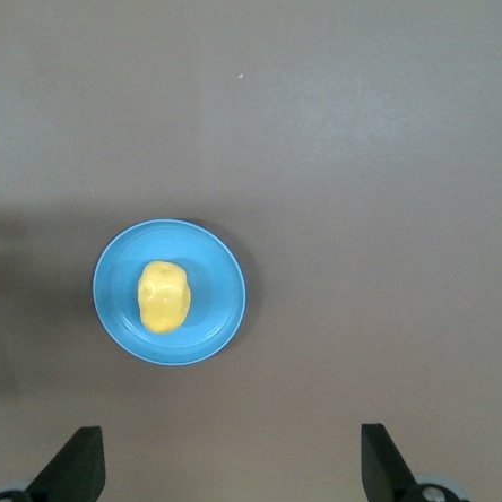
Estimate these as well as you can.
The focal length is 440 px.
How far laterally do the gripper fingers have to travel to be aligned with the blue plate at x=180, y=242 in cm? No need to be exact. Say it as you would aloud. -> Left by nine centimetres.
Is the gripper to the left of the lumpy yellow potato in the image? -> No.
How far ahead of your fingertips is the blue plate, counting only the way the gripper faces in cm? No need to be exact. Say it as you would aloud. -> Forty-one centimetres.
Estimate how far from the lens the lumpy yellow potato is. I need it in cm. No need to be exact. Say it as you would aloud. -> Fifty-four centimetres.
